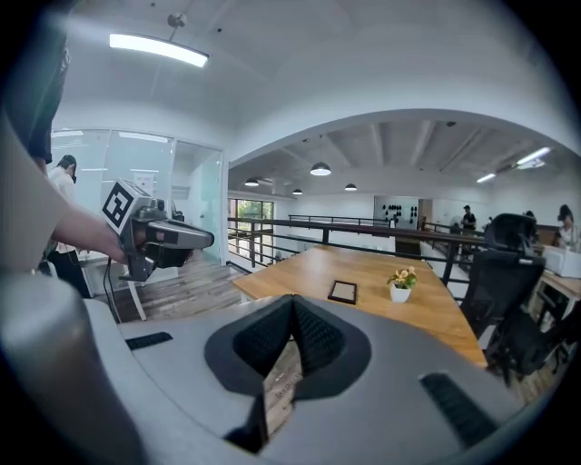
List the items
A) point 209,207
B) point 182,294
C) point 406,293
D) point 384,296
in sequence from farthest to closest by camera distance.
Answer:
1. point 209,207
2. point 182,294
3. point 384,296
4. point 406,293

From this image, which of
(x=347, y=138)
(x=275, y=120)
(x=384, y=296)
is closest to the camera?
(x=384, y=296)

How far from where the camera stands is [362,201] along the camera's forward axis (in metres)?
5.634

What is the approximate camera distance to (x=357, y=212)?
226.64 inches

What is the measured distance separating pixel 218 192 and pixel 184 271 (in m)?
1.663

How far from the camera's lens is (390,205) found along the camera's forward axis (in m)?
5.382

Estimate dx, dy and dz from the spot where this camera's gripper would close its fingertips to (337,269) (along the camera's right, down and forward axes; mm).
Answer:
(284, 196, 691)

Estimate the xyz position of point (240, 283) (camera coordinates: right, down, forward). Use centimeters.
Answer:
(-24.6, 26.1, 60.0)

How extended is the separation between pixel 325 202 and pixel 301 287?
20.552ft

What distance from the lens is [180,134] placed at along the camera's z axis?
1609mm

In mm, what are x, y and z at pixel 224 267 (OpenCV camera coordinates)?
(-1355, 779, 2535)

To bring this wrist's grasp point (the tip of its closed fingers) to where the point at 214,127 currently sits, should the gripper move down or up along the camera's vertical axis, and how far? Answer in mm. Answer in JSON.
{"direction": "up", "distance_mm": 1979}

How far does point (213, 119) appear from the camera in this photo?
1982 mm

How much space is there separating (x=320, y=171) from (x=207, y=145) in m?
2.464

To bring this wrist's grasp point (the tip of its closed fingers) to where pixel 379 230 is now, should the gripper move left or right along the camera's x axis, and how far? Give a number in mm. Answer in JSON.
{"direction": "right", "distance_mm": 823}

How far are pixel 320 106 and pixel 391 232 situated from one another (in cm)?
165.4

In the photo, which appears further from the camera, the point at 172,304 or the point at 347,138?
the point at 347,138

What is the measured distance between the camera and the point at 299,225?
1.708 metres

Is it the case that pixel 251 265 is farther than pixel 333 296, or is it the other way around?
pixel 251 265

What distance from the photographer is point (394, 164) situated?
4.453m

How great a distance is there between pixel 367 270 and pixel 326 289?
0.369 meters

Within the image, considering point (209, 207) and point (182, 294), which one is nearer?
point (182, 294)

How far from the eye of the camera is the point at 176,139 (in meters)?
1.585

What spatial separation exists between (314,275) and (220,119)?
3163mm

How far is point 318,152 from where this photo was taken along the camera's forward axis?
171.02 inches

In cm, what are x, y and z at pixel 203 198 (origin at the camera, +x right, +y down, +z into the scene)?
(-207.4, -71.3, 285.4)

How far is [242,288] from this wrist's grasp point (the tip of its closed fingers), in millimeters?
551
